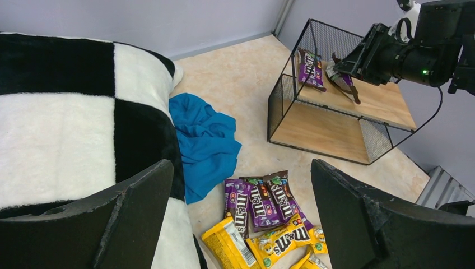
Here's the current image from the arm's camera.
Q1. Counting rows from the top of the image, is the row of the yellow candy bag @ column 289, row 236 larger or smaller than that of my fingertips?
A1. larger

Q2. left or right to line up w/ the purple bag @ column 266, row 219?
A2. right

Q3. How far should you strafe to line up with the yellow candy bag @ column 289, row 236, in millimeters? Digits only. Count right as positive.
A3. 91

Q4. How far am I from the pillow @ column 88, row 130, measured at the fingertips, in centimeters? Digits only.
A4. 24.5

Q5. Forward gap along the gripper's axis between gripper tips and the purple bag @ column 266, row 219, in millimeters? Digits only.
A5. 98

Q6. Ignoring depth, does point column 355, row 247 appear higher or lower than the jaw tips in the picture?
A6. lower

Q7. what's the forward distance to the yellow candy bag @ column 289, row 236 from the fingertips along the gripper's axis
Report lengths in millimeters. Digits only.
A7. 67

